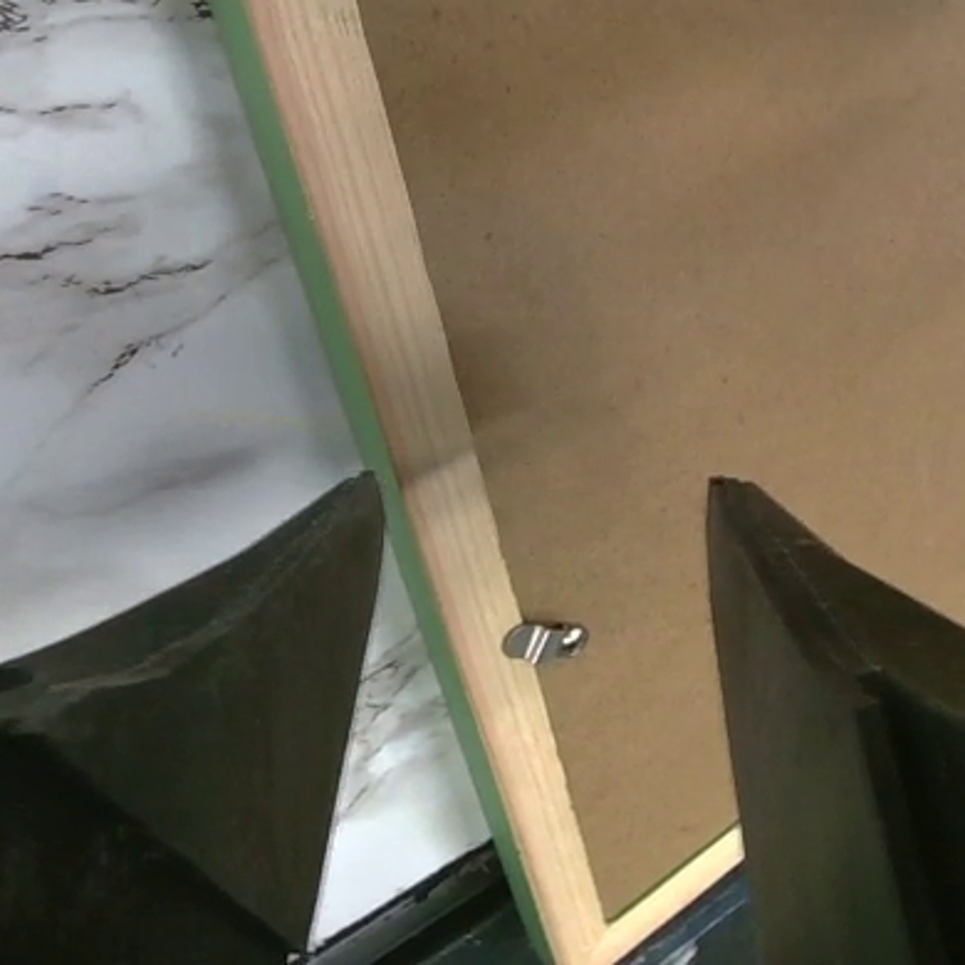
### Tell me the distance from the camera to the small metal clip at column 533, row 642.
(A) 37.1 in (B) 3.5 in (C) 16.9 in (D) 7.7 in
D

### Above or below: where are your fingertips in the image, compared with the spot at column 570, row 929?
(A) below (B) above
B

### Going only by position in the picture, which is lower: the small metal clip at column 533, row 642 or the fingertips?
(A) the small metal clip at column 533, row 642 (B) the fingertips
A

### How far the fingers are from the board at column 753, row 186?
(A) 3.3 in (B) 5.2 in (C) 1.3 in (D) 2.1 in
A

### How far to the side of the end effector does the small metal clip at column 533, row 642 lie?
Left by 0.2 in

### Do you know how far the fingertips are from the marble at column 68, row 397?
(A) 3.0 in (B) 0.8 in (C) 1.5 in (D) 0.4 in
A

